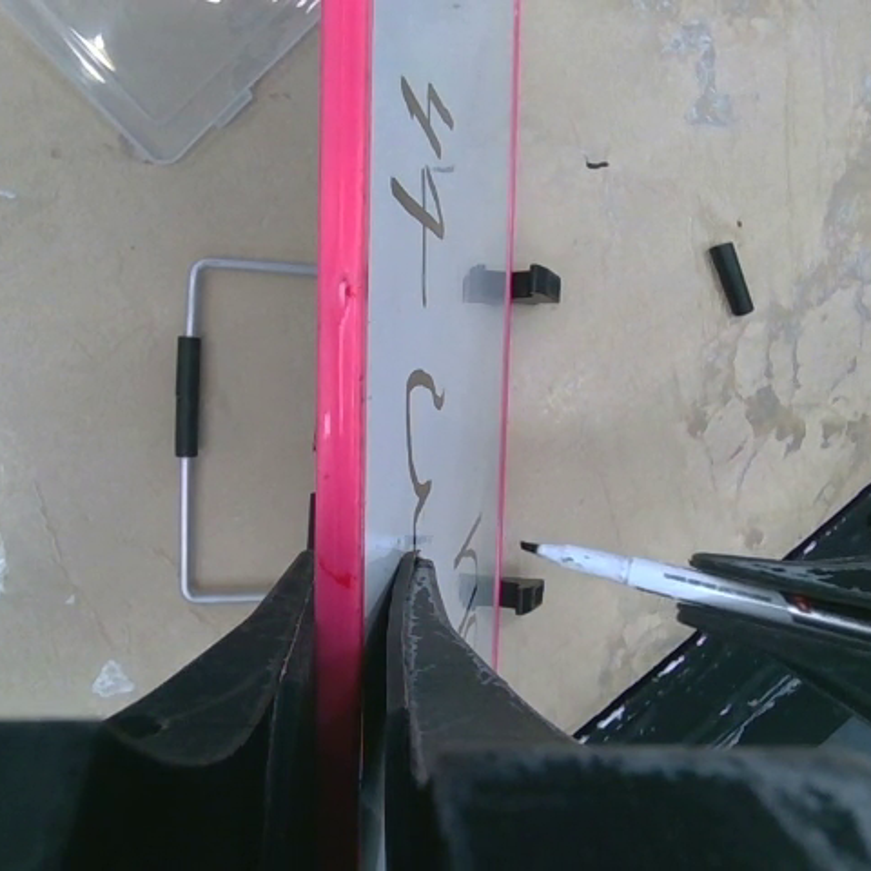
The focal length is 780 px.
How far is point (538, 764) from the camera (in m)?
0.034
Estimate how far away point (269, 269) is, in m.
0.350
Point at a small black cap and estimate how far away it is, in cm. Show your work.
Position in the image: (733, 276)
Endpoints: (719, 244), (743, 317)
Apparent size = √((743 − 719)² + (317 − 244)²) = 77 px
Physical size ≈ 4.2 cm
Distance = focal length × physical size ÷ apparent size = 780 × 4.2 ÷ 77 = 42.5 cm
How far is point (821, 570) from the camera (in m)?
0.213
